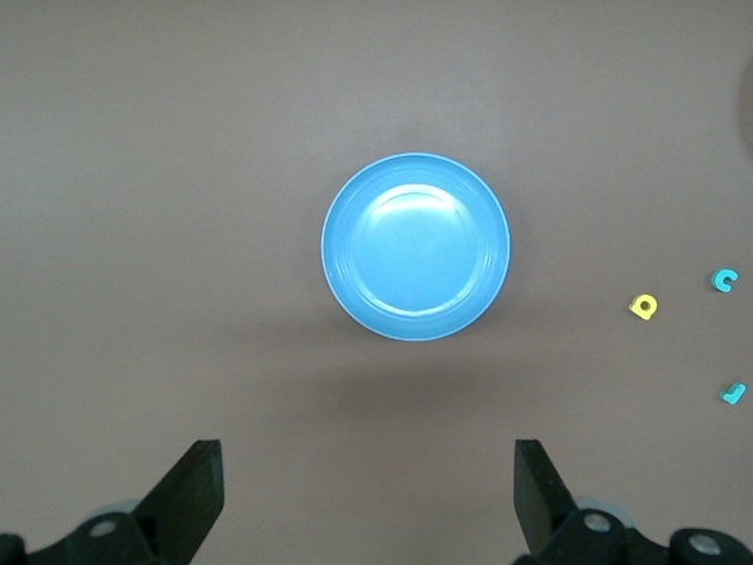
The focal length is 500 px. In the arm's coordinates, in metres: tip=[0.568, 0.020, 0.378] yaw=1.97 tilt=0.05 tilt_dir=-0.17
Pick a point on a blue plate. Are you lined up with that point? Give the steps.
Blue plate: at (416, 265)
Spot straight below the gripper: (400, 275)
Error right in the picture ≈ 0.018 m
Error up in the picture ≈ 0.011 m
Picture right, in the arm's axes = (cos(yaw), sin(yaw)) = (cos(1.97), sin(1.97)) = (-0.389, 0.921)
Picture up, in the arm's axes = (-sin(yaw), cos(yaw)) = (-0.921, -0.389)
Move = error right · picture right + error up · picture up = 0.018 · (-0.389, 0.921) + 0.011 · (-0.921, -0.389) = (-0.017, 0.012) m
Goal = tip + move = (0.568, 0.020) + (-0.017, 0.012) = (0.551, 0.032) m
Distance to move = √((-0.017)² + 0.012²) = 0.021 m
Lined up (within 0.02 m)? 0.021 ≥ 0.02, so no
